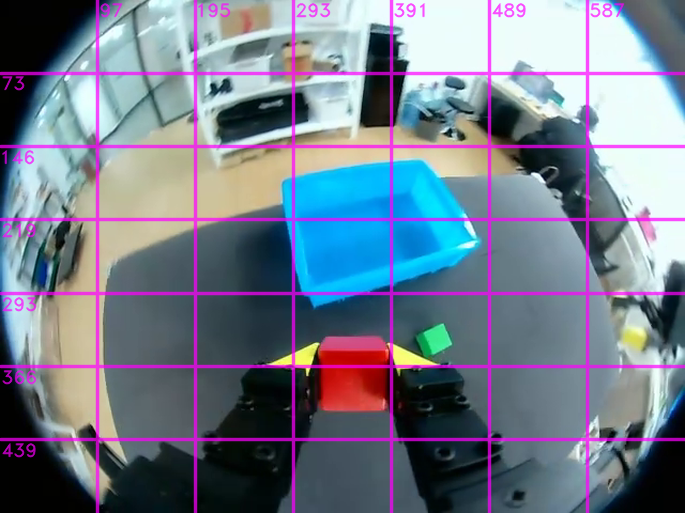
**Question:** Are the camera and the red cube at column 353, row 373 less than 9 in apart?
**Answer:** Yes.

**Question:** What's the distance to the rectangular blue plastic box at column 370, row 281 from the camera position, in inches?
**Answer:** In camera coordinates, the rectangular blue plastic box at column 370, row 281 has a depth of 9.7 in.

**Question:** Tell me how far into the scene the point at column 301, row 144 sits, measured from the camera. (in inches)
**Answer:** The range from the camera to the point at column 301, row 144 is 61.9 in.

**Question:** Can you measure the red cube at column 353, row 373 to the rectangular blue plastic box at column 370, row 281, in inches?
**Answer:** A string stretched from the red cube at column 353, row 373 to the rectangular blue plastic box at column 370, row 281 would measure 6.1 in.

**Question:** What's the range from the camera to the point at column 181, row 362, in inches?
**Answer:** From the look of it, the point at column 181, row 362 is 8.5 in from the camera.

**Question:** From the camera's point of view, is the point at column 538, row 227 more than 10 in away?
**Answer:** Yes.

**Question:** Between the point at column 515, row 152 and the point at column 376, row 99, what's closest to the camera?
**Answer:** Measured from the camera, the closer of the point at column 515, row 152 and the point at column 376, row 99 is the point at column 376, row 99.

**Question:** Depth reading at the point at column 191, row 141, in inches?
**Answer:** From the lens, the point at column 191, row 141 is about 63.1 in away.

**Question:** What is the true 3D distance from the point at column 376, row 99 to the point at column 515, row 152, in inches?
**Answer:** The point at column 515, row 152 lies at a distance from the point at column 376, row 99 of about 74.5 in.

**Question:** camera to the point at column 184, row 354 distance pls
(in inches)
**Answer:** The point at column 184, row 354 lies at roughly 8.8 in from the camera.

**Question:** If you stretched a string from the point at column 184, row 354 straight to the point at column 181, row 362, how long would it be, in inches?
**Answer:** Measured point to point, the point at column 184, row 354 and the point at column 181, row 362 are 0.6 in apart.

